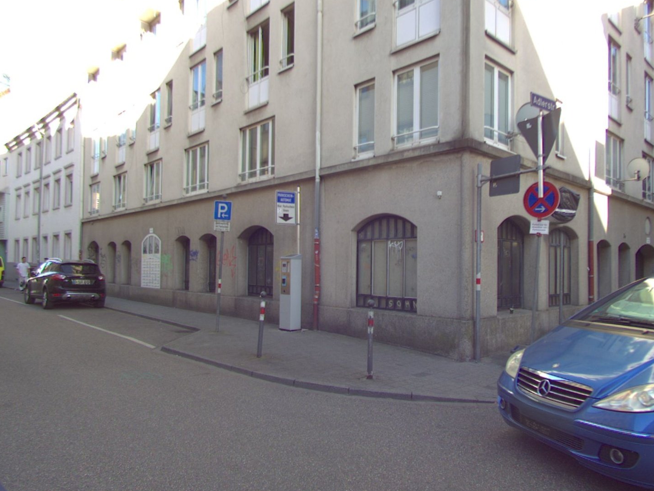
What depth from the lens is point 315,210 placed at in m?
10.3

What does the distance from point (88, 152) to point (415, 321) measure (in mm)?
20848

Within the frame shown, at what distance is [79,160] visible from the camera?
2390 cm

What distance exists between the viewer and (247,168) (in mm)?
12673

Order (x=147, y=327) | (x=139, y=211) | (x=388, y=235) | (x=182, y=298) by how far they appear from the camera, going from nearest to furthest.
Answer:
1. (x=388, y=235)
2. (x=147, y=327)
3. (x=182, y=298)
4. (x=139, y=211)

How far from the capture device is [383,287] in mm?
9173

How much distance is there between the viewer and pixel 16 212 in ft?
109

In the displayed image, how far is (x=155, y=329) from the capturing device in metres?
11.4

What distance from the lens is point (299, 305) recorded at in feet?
32.9

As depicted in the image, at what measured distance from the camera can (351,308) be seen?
9.52m

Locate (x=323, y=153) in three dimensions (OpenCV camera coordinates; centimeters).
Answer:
(-8, -200, 1028)

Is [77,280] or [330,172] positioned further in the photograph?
[77,280]

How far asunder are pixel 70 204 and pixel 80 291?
12145 millimetres

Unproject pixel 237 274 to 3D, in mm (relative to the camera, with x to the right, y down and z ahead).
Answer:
(-2503, 784, 12787)

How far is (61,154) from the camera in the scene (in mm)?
26417

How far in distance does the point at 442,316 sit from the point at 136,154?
1503 cm

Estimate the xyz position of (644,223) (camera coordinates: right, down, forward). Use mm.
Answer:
(10131, -696, 14209)

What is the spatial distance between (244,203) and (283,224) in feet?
8.91

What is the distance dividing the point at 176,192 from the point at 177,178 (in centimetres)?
49

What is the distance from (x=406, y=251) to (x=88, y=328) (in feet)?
26.2

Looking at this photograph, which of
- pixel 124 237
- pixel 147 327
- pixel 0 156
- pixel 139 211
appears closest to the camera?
pixel 147 327

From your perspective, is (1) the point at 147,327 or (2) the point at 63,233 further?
(2) the point at 63,233

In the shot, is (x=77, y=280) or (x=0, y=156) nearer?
(x=77, y=280)
